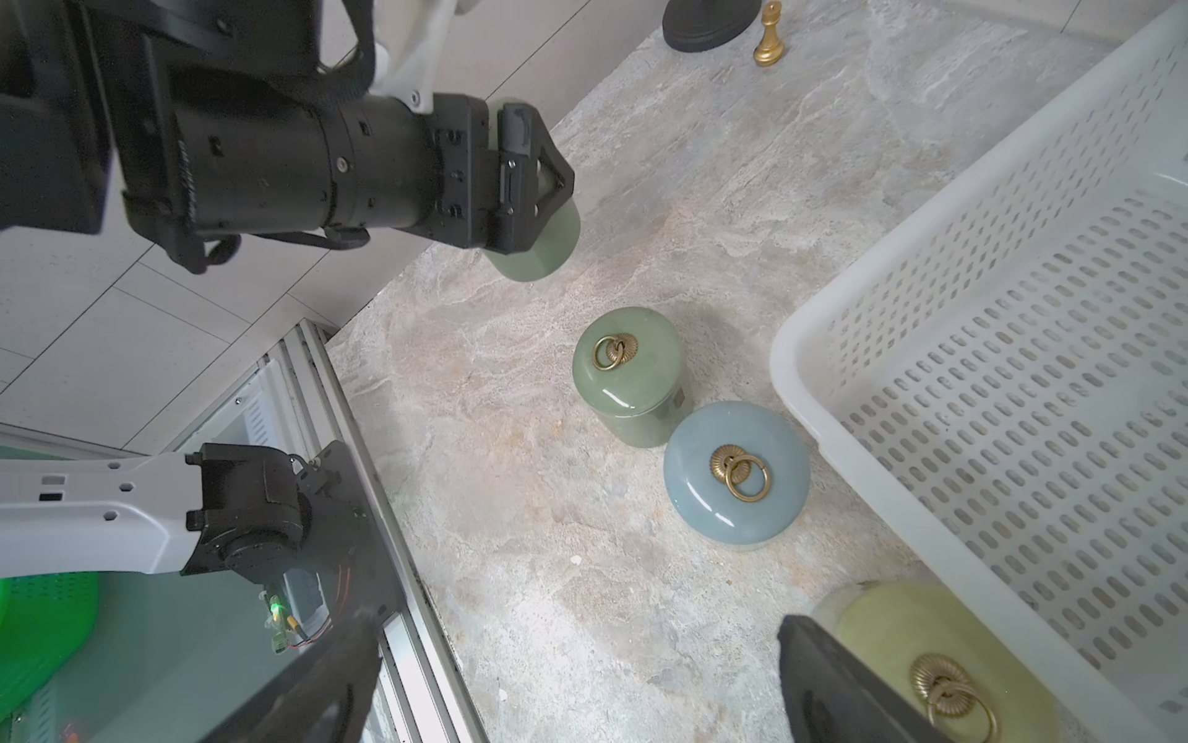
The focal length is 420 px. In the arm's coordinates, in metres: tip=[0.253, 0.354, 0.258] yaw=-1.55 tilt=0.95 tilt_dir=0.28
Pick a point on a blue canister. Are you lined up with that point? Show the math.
Blue canister: at (736, 457)
Spot straight below the gripper: (693, 612)
Offset right in the image ≈ 0.043 m
Offset up in the image ≈ 0.074 m
Image right, in the arm's axes = (cos(yaw), sin(yaw)) = (cos(-1.55), sin(-1.55)) = (0.021, -1.000)
Image up, in the arm's axes = (-sin(yaw), cos(yaw)) = (1.000, 0.021)
Move = offset right * image right + offset up * image up = 0.043 * (0.021, -1.000) + 0.074 * (1.000, 0.021) = (0.075, -0.041) m
Target = tip + move = (0.253, 0.354) + (0.075, -0.041) = (0.328, 0.313) m
Length of the move = sqrt(0.075^2 + (-0.041)^2) = 0.085 m
Lined up (within 0.02 m)? 0.085 >= 0.02, so no
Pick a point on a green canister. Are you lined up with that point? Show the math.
Green canister: at (628, 354)
Spot straight below the gripper: (693, 612)
Offset right in the image ≈ -0.016 m
Offset up in the image ≈ 0.148 m
Image right, in the arm's axes = (cos(yaw), sin(yaw)) = (cos(-1.55), sin(-1.55)) = (0.021, -1.000)
Image up, in the arm's axes = (-sin(yaw), cos(yaw)) = (1.000, 0.021)
Move = offset right * image right + offset up * image up = -0.016 * (0.021, -1.000) + 0.148 * (1.000, 0.021) = (0.148, 0.019) m
Target = tip + move = (0.253, 0.354) + (0.148, 0.019) = (0.401, 0.373) m
Length of the move = sqrt(0.148^2 + 0.019^2) = 0.149 m
Lined up (within 0.02 m)? 0.149 >= 0.02, so no
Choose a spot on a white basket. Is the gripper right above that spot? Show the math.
White basket: at (979, 373)
Spot straight below the gripper: (693, 612)
Offset right in the image ≈ 0.212 m
Offset up in the image ≈ 0.141 m
Image right, in the arm's axes = (cos(yaw), sin(yaw)) = (cos(-1.55), sin(-1.55)) = (0.021, -1.000)
Image up, in the arm's axes = (-sin(yaw), cos(yaw)) = (1.000, 0.021)
Move = offset right * image right + offset up * image up = 0.212 * (0.021, -1.000) + 0.141 * (1.000, 0.021) = (0.145, -0.209) m
Target = tip + move = (0.253, 0.354) + (0.145, -0.209) = (0.398, 0.145) m
Length of the move = sqrt(0.145^2 + (-0.209)^2) = 0.254 m
Lined up (within 0.02 m)? 0.254 >= 0.02, so no
